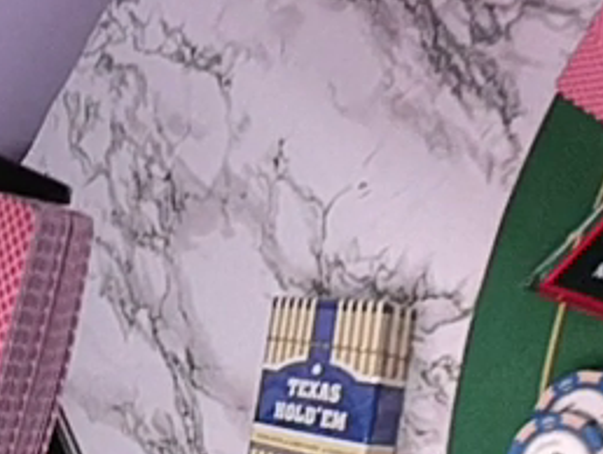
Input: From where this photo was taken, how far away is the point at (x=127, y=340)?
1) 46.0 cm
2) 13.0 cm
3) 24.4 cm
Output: 1
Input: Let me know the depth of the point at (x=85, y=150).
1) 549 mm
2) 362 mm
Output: 1
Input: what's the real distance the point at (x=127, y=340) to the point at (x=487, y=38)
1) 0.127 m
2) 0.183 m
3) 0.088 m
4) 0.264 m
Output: 4
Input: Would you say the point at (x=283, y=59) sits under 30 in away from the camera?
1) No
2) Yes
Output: 2
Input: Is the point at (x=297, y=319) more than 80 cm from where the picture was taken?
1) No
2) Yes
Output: 1
